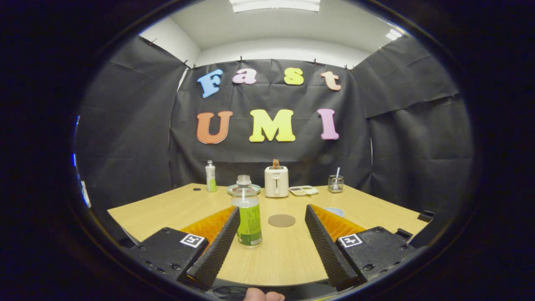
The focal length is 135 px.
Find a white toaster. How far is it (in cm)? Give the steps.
Location: (275, 181)
Opposite edges: (264, 182), (288, 181)
Apparent size = sqrt((288 - 264)^2 + (182 - 181)^2) = 24 px
True size ≈ 12.2 cm
Distance from the camera = focal length * true size / apparent size = 135 * 12.2 / 24 = 68.6 cm
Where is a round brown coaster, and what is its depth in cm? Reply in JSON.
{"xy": [281, 220], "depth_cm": 39.4}
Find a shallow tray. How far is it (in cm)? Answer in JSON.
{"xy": [303, 190], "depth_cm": 72.4}
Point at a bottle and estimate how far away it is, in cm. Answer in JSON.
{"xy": [247, 217], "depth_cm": 23.4}
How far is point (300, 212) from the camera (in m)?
0.460
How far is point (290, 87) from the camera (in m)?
1.027
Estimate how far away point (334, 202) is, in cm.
52.1
